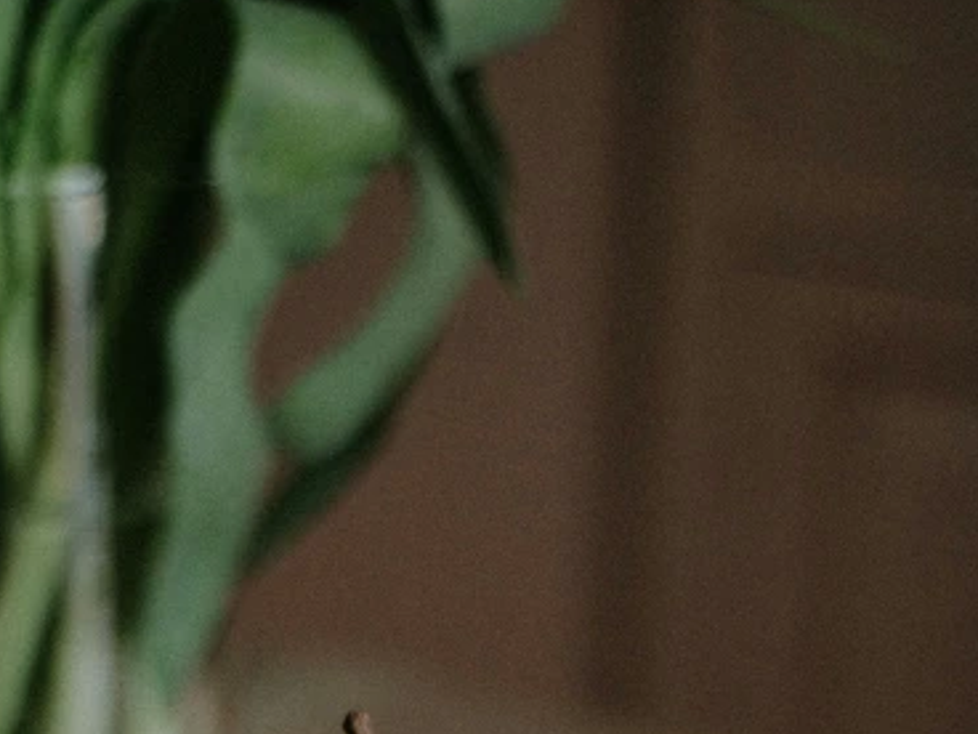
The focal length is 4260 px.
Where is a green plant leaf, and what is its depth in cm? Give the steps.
Location: (227, 301)
Edge pixels: (163, 690), (312, 9)
Size in the image = √((312 − 163)² + (690 − 9)²) = 697 px
True size ≈ 15.2 cm
Depth = focal length × true size ÷ size in the image = 4260 × 15.2 ÷ 697 = 92.9 cm
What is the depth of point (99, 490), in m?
0.956
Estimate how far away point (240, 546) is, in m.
0.973
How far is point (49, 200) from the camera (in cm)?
92.9
